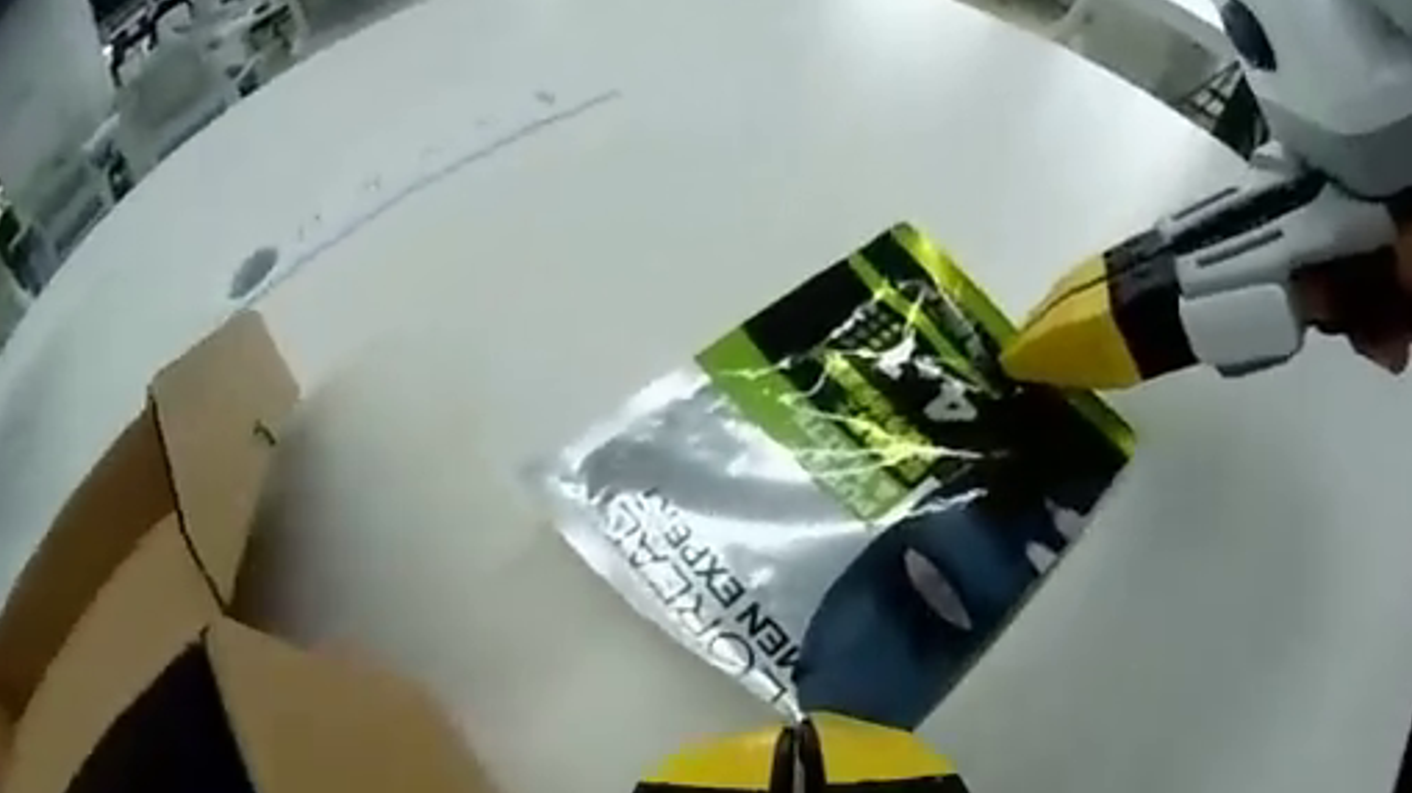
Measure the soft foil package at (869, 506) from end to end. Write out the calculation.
Actual size ≈ 12.0 cm
Opposite edges: (705, 349), (998, 629)
Apparent size = √((998 - 705)² + (629 - 349)²) = 405 px
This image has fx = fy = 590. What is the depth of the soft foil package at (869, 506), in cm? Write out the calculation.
Distance = focal length × actual size / apparent size = 590 × 12.0 / 405 = 17.5 cm
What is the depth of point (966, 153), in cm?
28.2
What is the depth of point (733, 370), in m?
0.177
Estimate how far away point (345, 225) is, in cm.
23.8
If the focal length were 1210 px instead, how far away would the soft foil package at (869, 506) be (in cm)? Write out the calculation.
Distance = focal length × actual size / apparent size = 1210 × 12.0 / 405 = 35.9 cm
